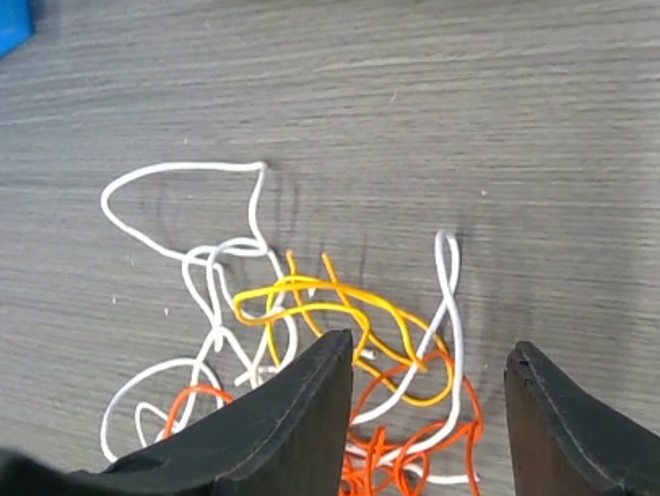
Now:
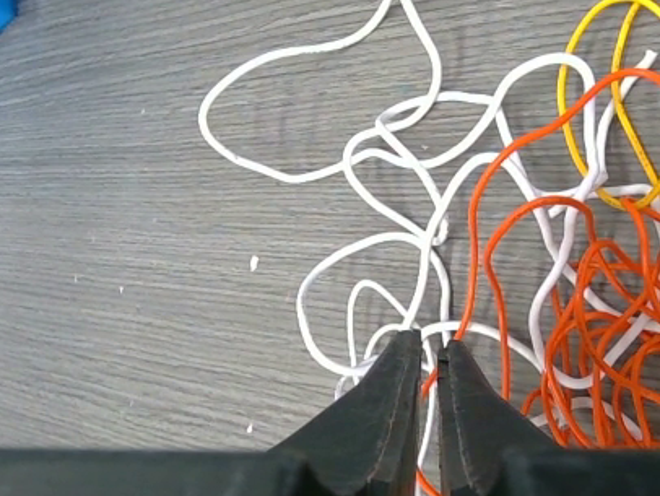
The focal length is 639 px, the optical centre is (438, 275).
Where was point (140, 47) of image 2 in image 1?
[180, 77]
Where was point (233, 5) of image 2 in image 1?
[283, 45]
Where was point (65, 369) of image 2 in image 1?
[105, 387]
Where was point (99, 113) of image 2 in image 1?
[136, 138]
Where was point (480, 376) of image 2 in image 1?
on the gripper
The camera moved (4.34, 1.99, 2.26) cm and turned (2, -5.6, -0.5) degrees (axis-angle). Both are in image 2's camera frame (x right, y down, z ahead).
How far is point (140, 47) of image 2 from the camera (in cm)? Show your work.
Same point in image 1: (180, 77)
Lens distortion: small
Without the rotation = (180, 77) rotated by (-2, 5.6, 0.5) degrees = (254, 105)
Parallax in x = 254 - 140 = 114 px
Pixels from centre = 254 - 438 = -184 px
Depth = (focal length * move right - pixels from centre * move ahead) / parallax = (639 * 4.34 - (-184) * 2.26) / 114 = (2773.26 - (-415.84)) / 114 = 3189.1 / 114 = 28.0 cm
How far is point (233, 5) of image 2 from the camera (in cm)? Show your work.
Same point in image 1: (283, 45)
Lens distortion: small
Without the rotation = (283, 45) rotated by (-2, 5.6, 0.5) degrees = (351, 73)
Parallax in x = 351 - 233 = 118 px
Pixels from centre = 351 - 438 = -87 px
Depth = (focal length * move right - pixels from centre * move ahead) / parallax = (639 * 4.34 - (-87) * 2.26) / 118 = (2773.26 - (-196.62)) / 118 = 2969.88 / 118 = 25.2 cm
